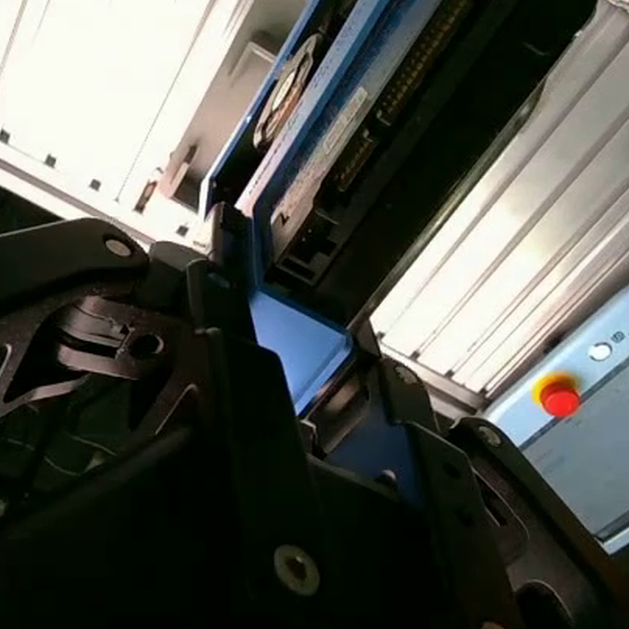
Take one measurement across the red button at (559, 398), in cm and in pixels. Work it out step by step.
Actual size ≈ 3.2 cm
Edges: (546, 385), (574, 413)
Size in pixels = sqrt((574 - 546)^2 + (413 - 385)^2) = 40 px
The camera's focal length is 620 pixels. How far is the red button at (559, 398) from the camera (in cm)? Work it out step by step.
Distance = focal length * actual size / size in pixels = 620 * 3.2 / 40 = 49.6 cm
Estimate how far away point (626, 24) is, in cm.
41.9
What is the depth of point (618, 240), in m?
0.498
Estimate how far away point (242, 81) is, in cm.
44.4
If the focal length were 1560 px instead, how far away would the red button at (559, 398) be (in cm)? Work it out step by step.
Distance = focal length * actual size / size in pixels = 1560 * 3.2 / 40 = 124.8 cm
